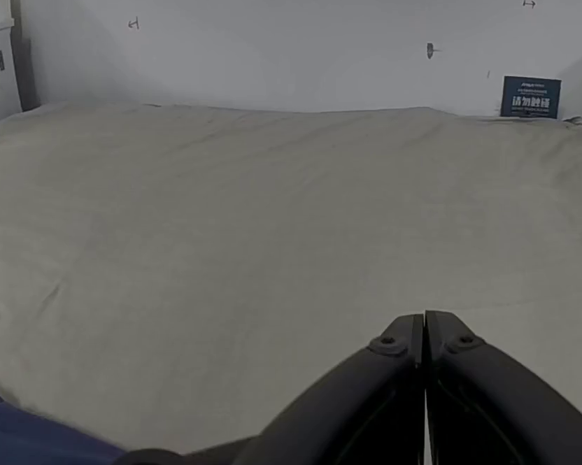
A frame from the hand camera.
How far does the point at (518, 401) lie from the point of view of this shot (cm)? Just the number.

6.3

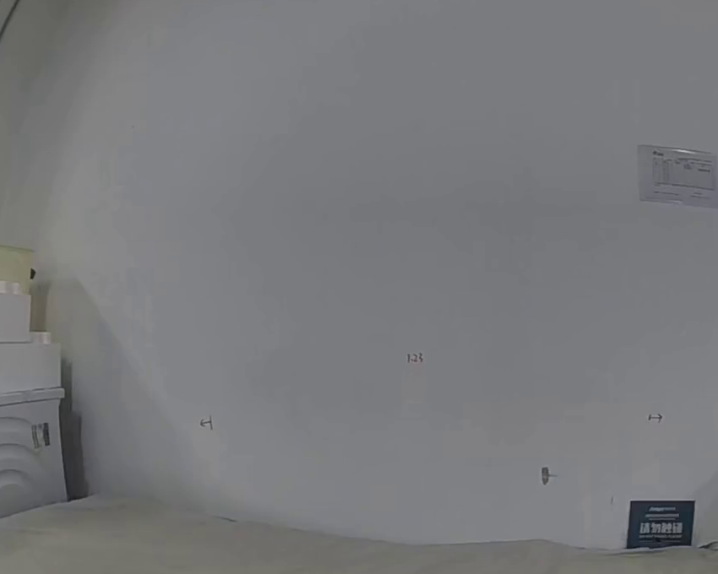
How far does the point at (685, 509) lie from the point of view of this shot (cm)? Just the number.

88.8

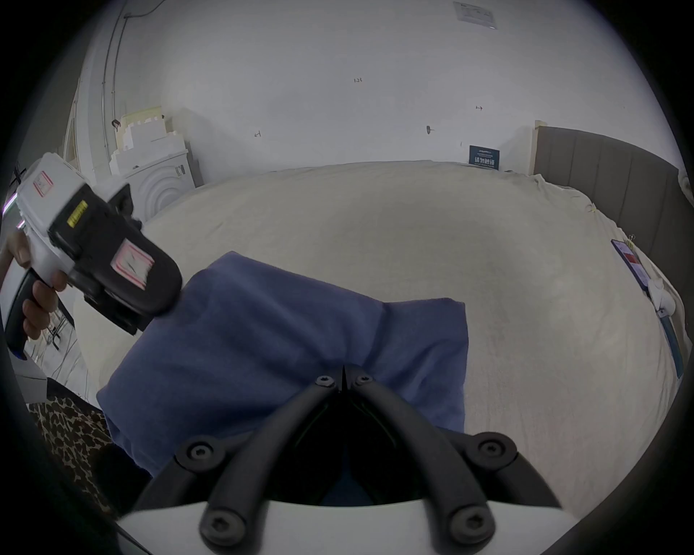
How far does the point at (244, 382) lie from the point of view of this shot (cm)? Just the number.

11.0

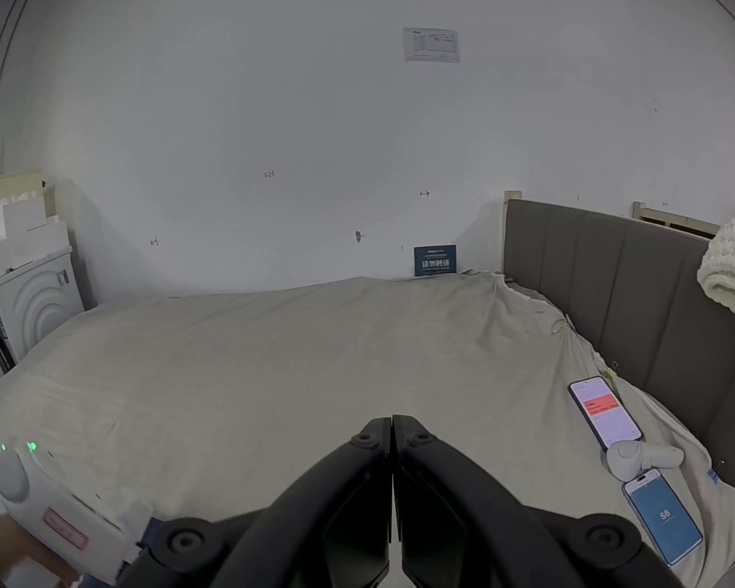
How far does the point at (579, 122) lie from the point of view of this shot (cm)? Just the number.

95.1

